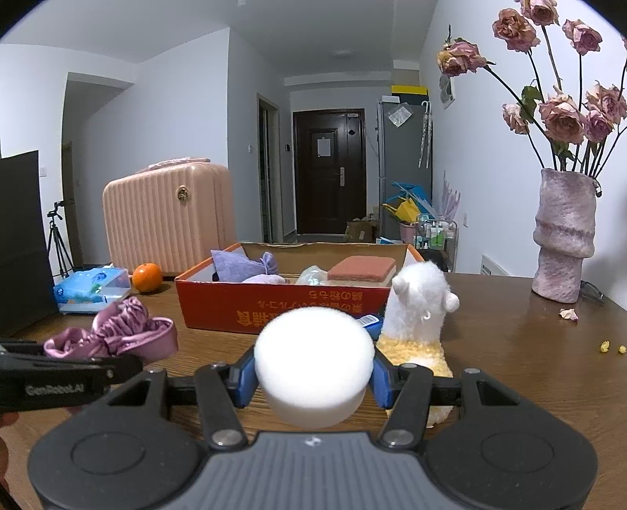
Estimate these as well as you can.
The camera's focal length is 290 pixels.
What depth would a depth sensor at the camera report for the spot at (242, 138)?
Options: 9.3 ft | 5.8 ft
9.3 ft
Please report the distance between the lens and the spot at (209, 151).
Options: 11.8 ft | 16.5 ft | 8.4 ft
8.4 ft
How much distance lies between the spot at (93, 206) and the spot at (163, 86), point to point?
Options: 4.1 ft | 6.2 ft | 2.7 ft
6.2 ft
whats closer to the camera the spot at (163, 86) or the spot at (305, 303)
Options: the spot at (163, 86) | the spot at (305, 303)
the spot at (305, 303)
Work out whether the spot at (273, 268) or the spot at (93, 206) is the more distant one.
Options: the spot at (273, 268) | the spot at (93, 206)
the spot at (93, 206)
